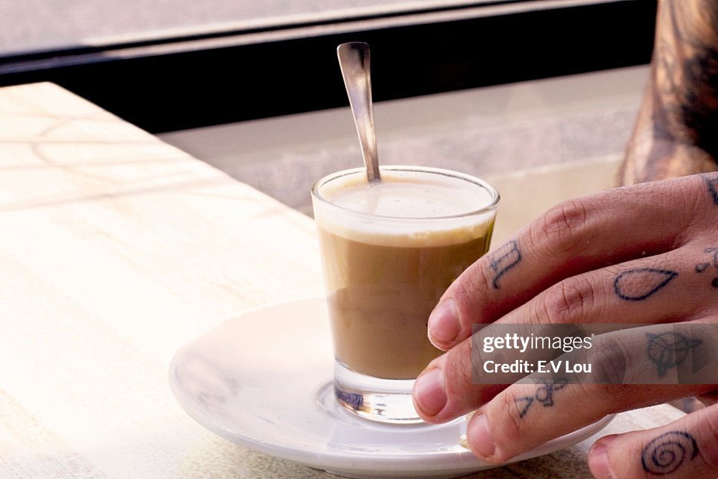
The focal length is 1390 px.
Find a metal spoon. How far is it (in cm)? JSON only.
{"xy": [360, 101], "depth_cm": 48.3}
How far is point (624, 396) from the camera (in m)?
0.388
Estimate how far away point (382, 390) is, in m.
0.460
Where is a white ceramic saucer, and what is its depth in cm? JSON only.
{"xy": [303, 410], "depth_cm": 45.4}
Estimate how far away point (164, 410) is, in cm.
46.2
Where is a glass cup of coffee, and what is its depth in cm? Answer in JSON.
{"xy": [392, 273], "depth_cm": 45.2}
